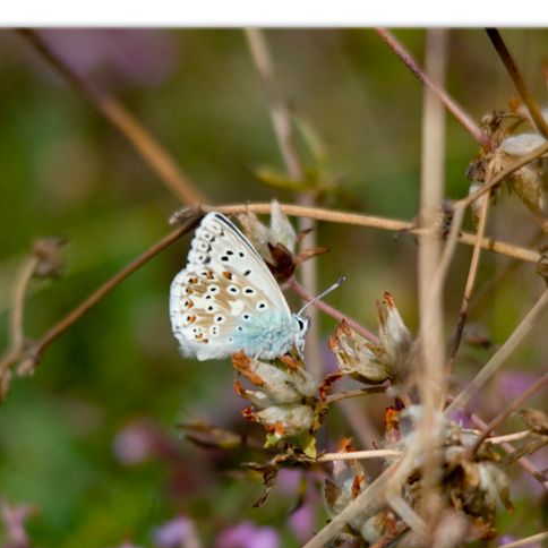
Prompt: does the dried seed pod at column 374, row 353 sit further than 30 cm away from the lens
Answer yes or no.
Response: No.

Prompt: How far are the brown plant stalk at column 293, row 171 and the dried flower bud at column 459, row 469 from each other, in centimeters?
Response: The distance is about 6.8 cm.

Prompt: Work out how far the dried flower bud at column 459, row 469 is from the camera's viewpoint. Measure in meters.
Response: About 0.154 m.

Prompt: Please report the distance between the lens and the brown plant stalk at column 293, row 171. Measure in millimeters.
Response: That's 211 mm.

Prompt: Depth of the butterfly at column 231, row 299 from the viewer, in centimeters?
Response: I'd say 18.3 cm.

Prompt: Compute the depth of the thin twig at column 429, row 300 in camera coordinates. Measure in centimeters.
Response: About 15.9 cm.

